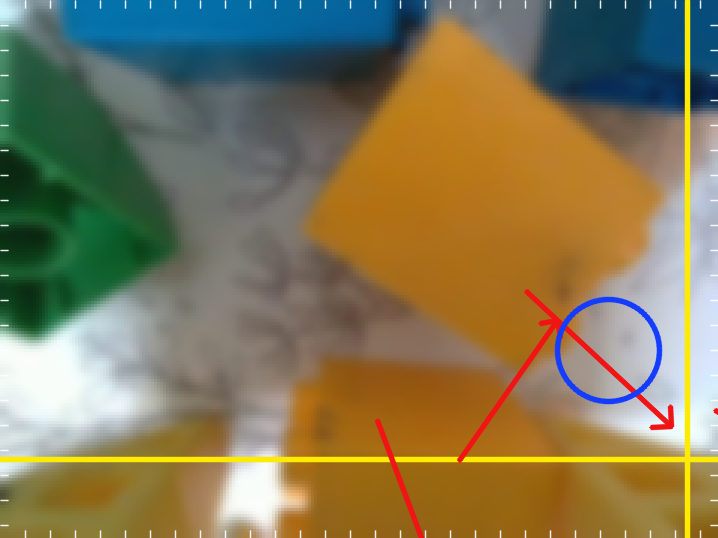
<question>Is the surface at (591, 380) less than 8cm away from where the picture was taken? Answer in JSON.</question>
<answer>{"answer": false}</answer>
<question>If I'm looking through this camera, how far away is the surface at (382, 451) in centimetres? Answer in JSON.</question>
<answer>{"answer_cm": 6.7}</answer>
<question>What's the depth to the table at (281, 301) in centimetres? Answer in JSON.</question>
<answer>{"answer_cm": 9.3}</answer>
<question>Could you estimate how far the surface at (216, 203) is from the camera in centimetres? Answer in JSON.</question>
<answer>{"answer_cm": 8.8}</answer>
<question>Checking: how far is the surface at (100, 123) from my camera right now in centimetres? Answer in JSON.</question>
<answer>{"answer_cm": 7.8}</answer>
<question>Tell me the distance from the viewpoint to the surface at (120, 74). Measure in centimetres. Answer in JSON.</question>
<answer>{"answer_cm": 8.2}</answer>
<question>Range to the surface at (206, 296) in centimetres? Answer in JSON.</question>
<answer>{"answer_cm": 9.2}</answer>
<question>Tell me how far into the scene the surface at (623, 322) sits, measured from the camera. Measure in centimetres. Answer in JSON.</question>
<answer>{"answer_cm": 9.8}</answer>
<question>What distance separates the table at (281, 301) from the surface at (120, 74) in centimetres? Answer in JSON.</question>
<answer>{"answer_cm": 5.1}</answer>
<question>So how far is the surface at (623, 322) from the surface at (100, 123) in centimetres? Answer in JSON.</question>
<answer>{"answer_cm": 11.0}</answer>
